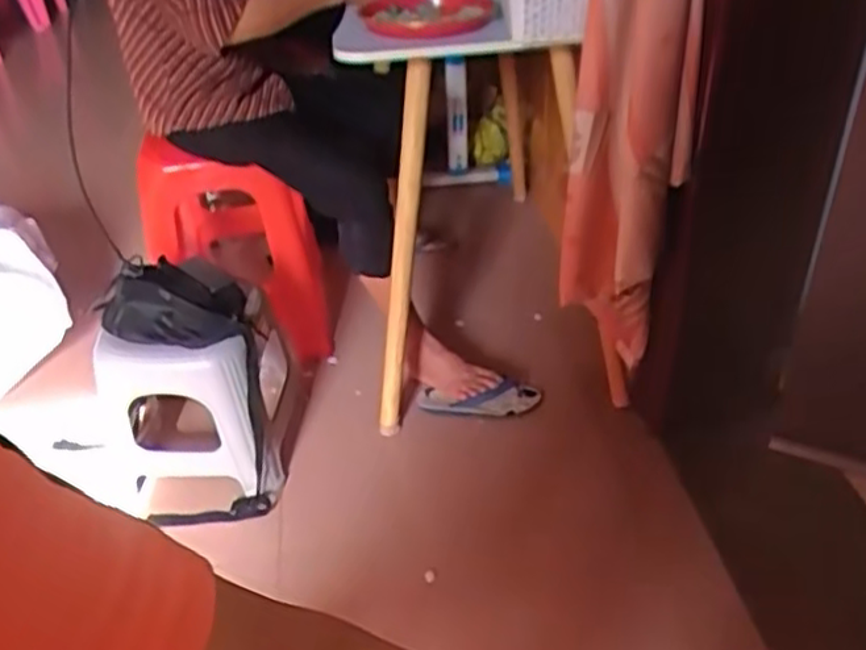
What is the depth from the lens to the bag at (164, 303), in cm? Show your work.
Edge pixels: (101, 315), (249, 329)
Actual size across the view ~ 23.9 cm
Size in pixels = sqrt((249 - 101)**2 + (329 - 315)**2) = 149 px
Focal length ~ 810 px
Distance = focal length * actual size / size in pixels = 810 * 23.9 / 149 = 129.9 cm
